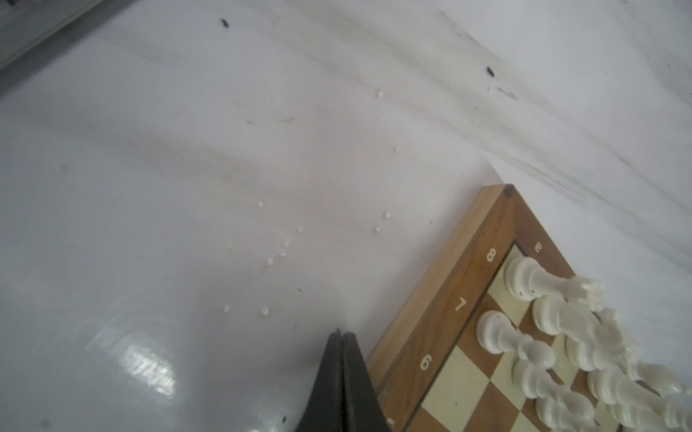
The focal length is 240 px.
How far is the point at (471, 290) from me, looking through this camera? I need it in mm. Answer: 103 millimetres
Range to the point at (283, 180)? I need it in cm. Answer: 9.2 centimetres
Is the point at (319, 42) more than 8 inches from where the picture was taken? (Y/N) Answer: N
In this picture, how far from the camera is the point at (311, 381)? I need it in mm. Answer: 95 millimetres
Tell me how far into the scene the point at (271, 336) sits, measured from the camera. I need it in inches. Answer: 3.5 inches
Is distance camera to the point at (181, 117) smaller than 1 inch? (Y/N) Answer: N
